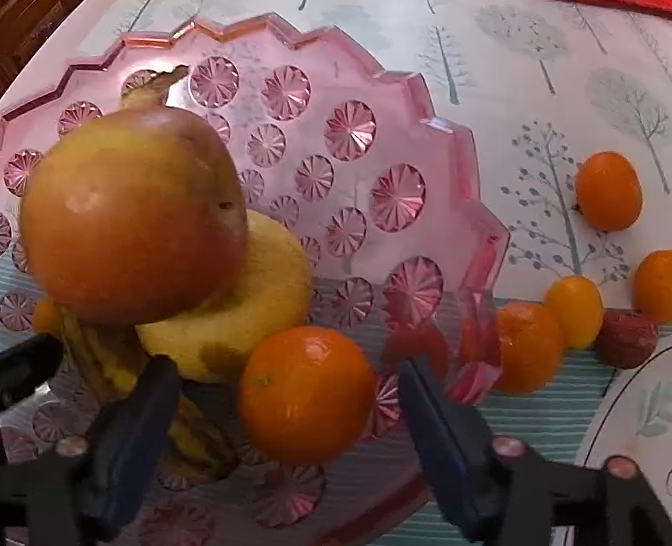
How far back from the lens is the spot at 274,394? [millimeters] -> 118 millimetres
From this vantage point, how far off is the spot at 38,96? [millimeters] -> 186 millimetres
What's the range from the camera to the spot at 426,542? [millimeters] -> 155 millimetres
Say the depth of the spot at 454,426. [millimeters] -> 86 millimetres
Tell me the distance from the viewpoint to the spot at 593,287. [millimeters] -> 173 millimetres
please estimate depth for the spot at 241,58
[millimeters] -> 202 millimetres
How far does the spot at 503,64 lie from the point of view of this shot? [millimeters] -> 274 millimetres
